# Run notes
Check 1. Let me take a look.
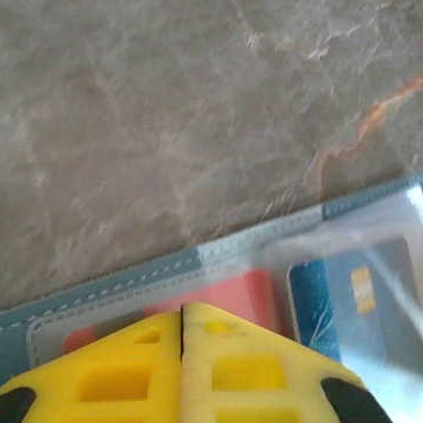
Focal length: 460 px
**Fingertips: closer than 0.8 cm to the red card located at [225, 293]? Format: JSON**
{"result": false}

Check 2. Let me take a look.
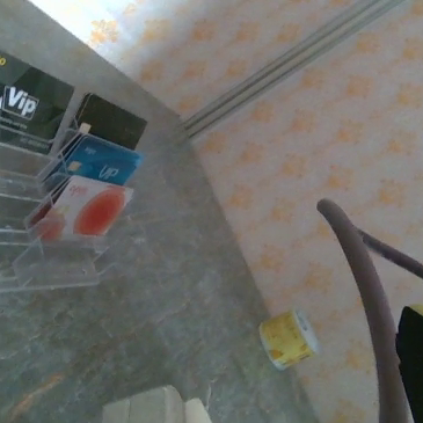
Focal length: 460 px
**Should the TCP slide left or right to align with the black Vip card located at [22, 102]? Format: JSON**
{"result": "left"}

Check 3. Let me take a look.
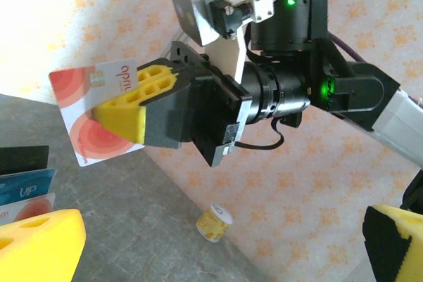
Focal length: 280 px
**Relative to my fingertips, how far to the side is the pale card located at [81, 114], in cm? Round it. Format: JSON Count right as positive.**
{"right_cm": -10}

